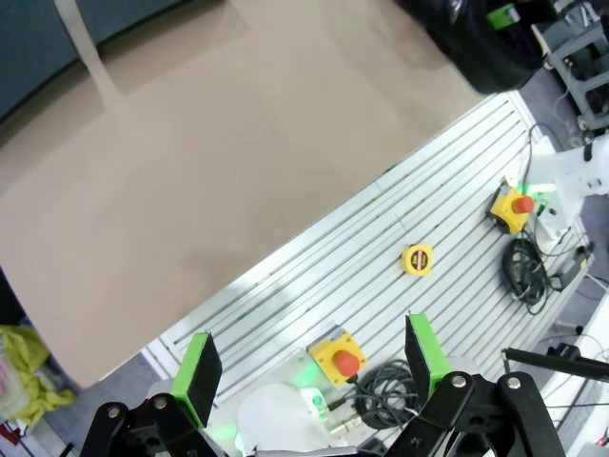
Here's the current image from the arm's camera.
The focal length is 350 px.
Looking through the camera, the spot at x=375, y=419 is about 59 cm away.
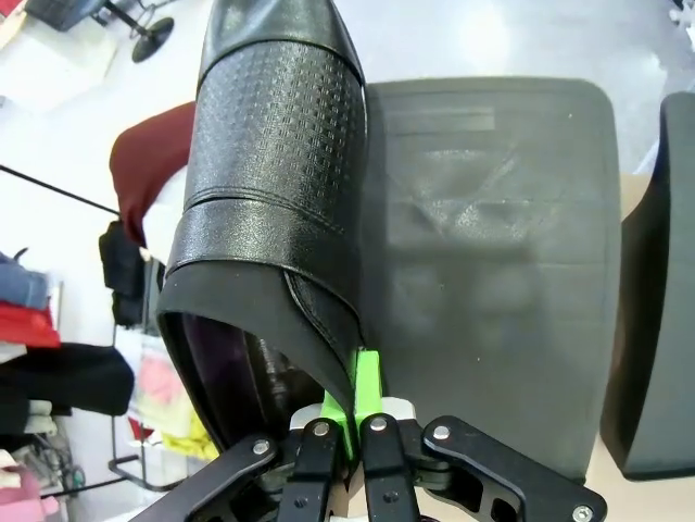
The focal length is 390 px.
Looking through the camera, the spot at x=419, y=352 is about 23 cm away.
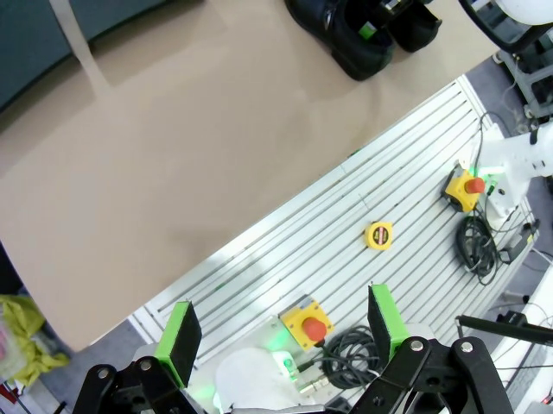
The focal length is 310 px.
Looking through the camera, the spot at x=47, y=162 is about 39 cm away.
